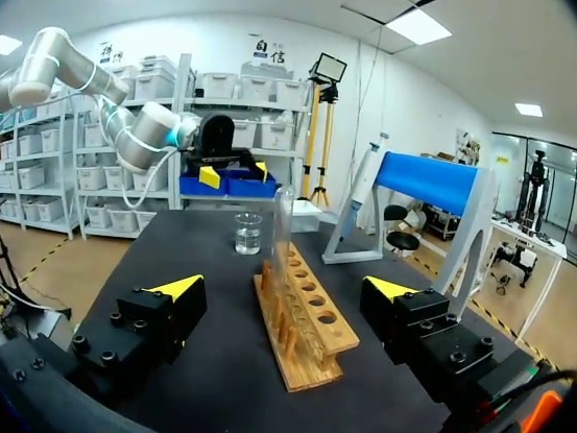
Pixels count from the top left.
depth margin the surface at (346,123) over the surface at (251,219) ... 1.964 metres
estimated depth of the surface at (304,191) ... 1.973 metres
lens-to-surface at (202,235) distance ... 0.582 metres
